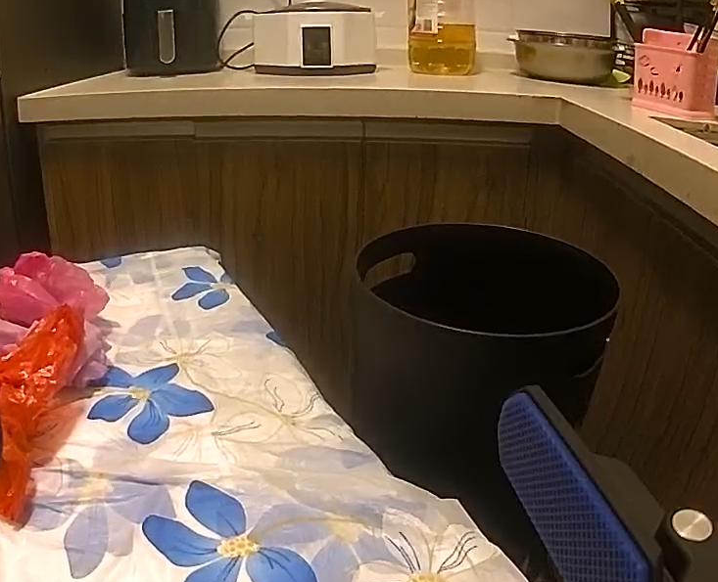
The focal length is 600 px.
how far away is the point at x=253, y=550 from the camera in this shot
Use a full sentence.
The estimated depth of the point at x=253, y=550 from the camera is 30.7 centimeters.
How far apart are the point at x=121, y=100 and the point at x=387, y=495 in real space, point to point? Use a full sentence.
The estimated distance from the point at x=387, y=495 to the point at x=121, y=100 is 85.8 centimeters.
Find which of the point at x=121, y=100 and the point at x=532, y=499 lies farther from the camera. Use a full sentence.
Between the point at x=121, y=100 and the point at x=532, y=499, the more distant from the lens is the point at x=121, y=100.
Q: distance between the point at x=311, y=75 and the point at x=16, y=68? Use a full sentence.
Taking depth into account, the point at x=311, y=75 and the point at x=16, y=68 are 56.9 centimeters apart.
